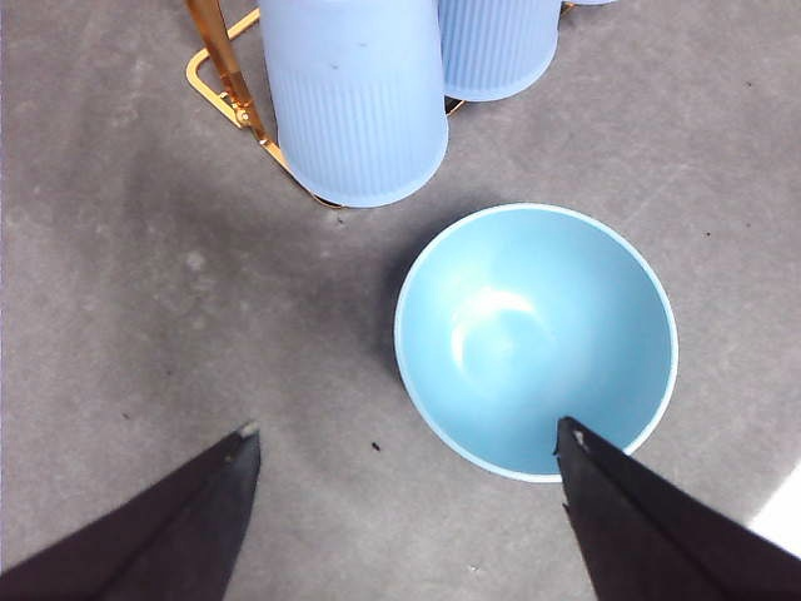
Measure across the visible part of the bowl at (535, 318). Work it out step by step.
Actual span ≈ 12.3 cm
Edges: (408, 390), (662, 289)
Span in pixels = sqrt((662 - 408)^2 + (390 - 289)^2) = 273 px
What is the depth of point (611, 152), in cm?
33.7
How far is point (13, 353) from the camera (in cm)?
29.8
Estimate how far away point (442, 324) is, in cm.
29.3
